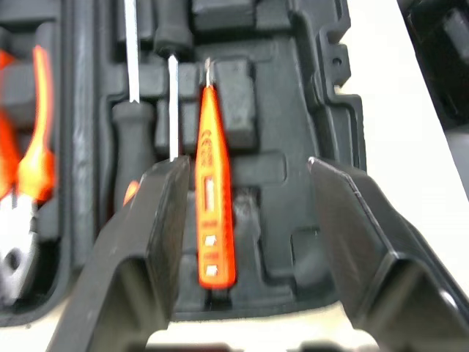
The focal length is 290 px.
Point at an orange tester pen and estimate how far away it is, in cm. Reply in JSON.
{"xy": [209, 213], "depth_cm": 14.8}
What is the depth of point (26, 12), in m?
0.183
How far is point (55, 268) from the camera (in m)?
0.157
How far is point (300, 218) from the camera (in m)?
0.163
